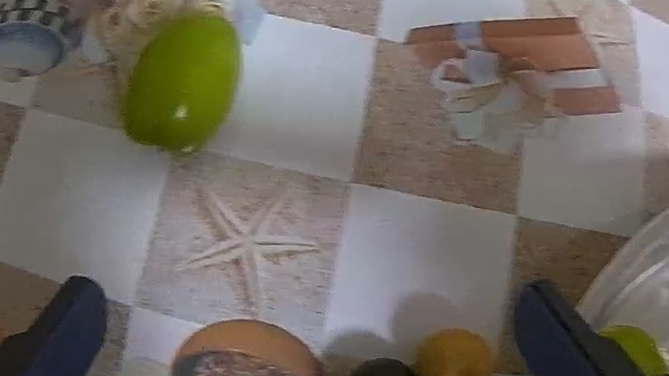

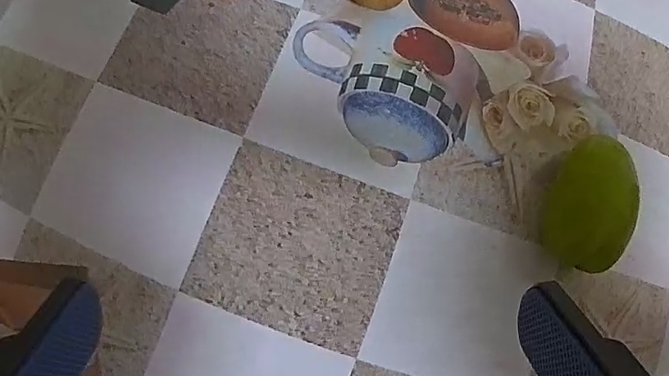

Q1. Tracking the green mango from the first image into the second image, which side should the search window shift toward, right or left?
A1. Right

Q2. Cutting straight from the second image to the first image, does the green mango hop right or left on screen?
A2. Left

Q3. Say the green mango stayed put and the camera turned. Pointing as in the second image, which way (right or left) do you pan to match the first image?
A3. Right

